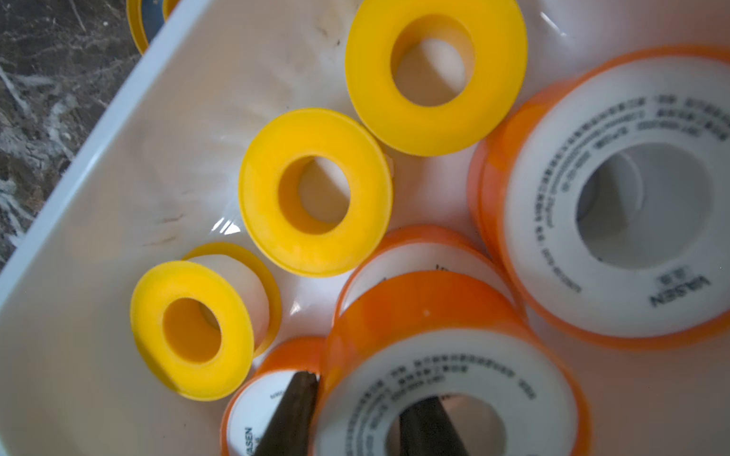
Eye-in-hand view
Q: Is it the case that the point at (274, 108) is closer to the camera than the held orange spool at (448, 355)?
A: No
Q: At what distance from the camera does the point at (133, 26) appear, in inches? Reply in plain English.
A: From the lens, the point at (133, 26) is about 4.7 inches away.
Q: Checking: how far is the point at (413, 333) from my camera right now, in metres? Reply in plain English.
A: From the viewpoint of this photo, the point at (413, 333) is 0.072 metres away.
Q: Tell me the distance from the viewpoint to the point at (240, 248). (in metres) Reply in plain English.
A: The z-distance from the camera to the point at (240, 248) is 0.148 metres.
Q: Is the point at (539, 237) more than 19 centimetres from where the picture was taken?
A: No
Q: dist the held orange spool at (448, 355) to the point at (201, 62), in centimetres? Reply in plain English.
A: A string stretched from the held orange spool at (448, 355) to the point at (201, 62) would measure 9.1 centimetres.
